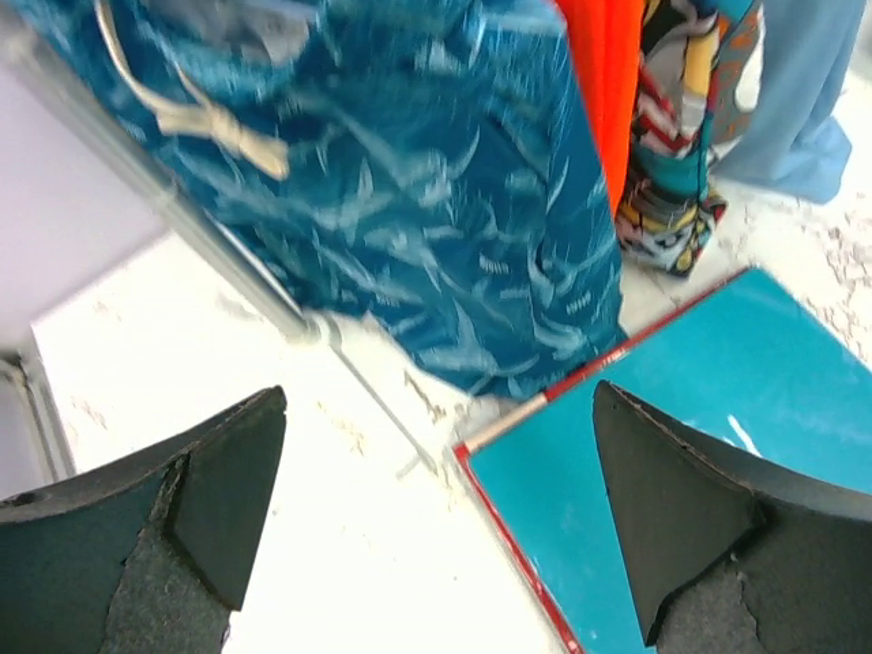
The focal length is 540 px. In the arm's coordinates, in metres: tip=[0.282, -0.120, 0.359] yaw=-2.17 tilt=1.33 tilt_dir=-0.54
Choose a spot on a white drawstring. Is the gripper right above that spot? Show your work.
White drawstring: at (205, 119)
Spot straight below the gripper: (528, 516)
Gap right in the picture ~ -0.137 m
Gap up in the picture ~ 0.178 m
Picture right, in the arm's axes = (cos(yaw), sin(yaw)) = (cos(-2.17), sin(-2.17)) = (-0.564, -0.826)
Picture up, in the arm's axes = (-sin(yaw), cos(yaw)) = (0.826, -0.564)
Move = gap right * picture right + gap up * picture up = -0.137 * (-0.564, -0.826) + 0.178 * (0.826, -0.564) = (0.224, 0.013) m
New position = tip + move = (0.282, -0.120) + (0.224, 0.013) = (0.506, -0.107) m
Distance to move = sqrt(0.224**2 + 0.013**2) = 0.224 m
Lined up (within 0.02 m)? 0.224 >= 0.02, so no
